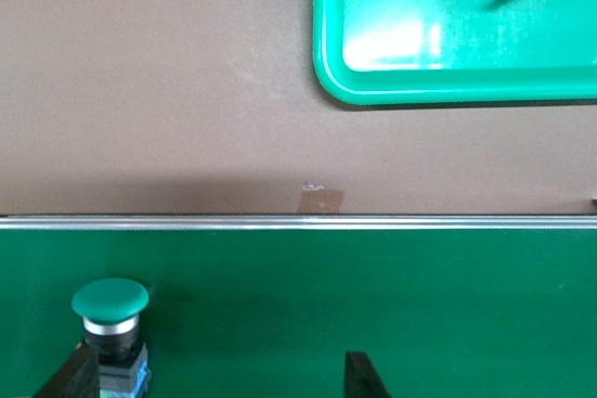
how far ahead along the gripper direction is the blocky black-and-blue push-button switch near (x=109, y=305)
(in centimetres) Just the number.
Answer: 5
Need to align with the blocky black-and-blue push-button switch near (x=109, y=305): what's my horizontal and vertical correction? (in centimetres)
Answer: left by 6, up by 0
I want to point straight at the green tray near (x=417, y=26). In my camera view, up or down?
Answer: up
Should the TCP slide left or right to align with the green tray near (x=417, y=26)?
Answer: right
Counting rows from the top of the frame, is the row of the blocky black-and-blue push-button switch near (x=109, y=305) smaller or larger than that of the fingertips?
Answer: smaller
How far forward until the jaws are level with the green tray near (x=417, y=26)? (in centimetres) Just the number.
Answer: 12
